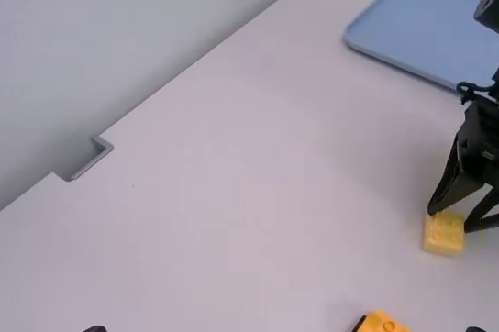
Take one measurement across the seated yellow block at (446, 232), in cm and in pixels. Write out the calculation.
Physical size ~ 3.7 cm
Endpoints: (425, 232), (463, 232)
Size in pixels = 463 - 425 = 38 px
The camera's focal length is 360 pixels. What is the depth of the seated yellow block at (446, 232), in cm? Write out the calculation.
Depth = focal length * physical size / size in pixels = 360 * 3.7 / 38 = 35.1 cm
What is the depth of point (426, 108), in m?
0.457
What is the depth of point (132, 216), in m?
0.371
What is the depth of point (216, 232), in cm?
36.2
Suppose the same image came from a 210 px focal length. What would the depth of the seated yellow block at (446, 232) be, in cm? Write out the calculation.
Depth = focal length * physical size / size in pixels = 210 * 3.7 / 38 = 20.4 cm
